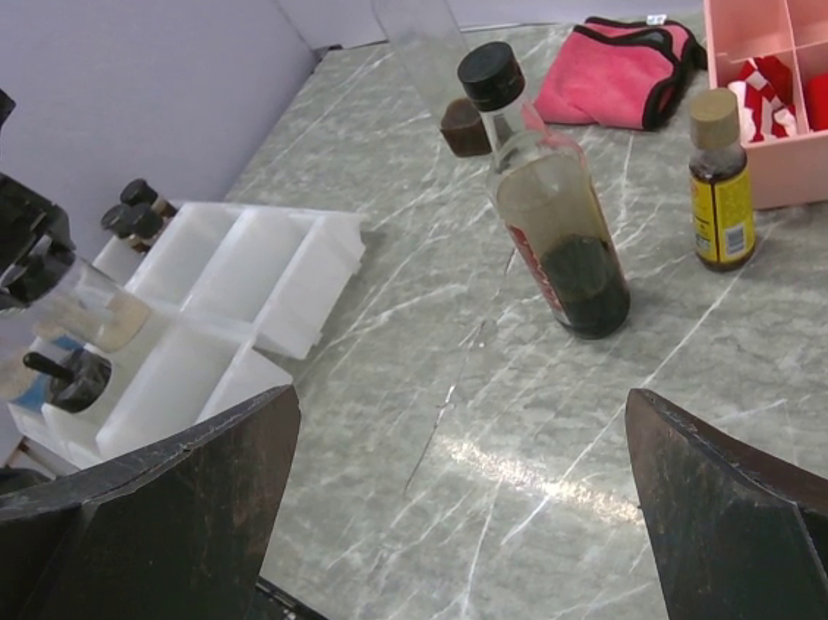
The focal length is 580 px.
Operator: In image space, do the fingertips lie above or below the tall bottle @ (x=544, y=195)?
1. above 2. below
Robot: 2
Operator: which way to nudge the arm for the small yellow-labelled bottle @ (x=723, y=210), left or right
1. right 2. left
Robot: 1
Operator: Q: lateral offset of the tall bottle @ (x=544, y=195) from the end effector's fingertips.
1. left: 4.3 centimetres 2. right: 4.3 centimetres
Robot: 2
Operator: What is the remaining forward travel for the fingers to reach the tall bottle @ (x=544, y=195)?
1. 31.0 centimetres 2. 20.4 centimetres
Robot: 2
